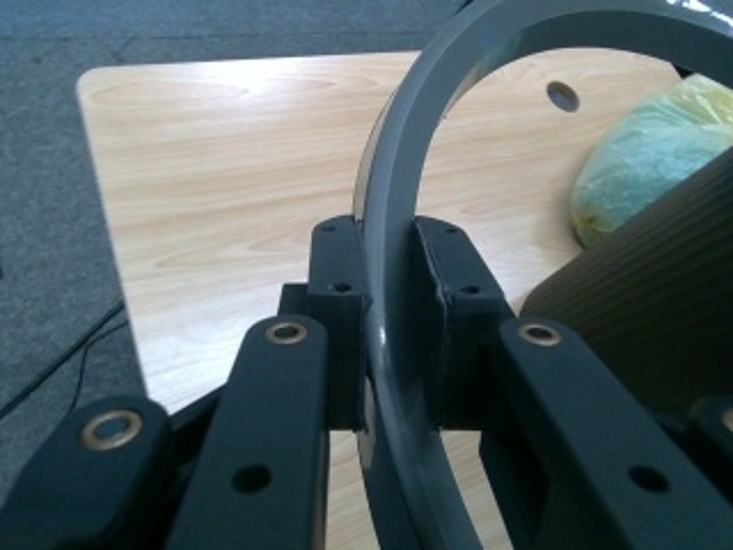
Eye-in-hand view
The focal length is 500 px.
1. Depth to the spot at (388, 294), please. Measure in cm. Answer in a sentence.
The depth of the spot at (388, 294) is 9.9 cm.
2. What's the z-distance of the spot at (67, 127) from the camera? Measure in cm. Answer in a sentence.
The distance between the lens and the spot at (67, 127) is 107.5 cm.
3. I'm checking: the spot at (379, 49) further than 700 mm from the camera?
Yes
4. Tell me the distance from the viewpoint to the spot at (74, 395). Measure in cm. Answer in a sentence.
Looking through the camera, the spot at (74, 395) is about 88.1 cm away.
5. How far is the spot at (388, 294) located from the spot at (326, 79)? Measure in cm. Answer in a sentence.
The estimated distance from the spot at (326, 79) to the spot at (388, 294) is 47.6 cm.
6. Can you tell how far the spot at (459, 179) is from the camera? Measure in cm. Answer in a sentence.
Measured from the camera, the spot at (459, 179) is 52.5 cm away.
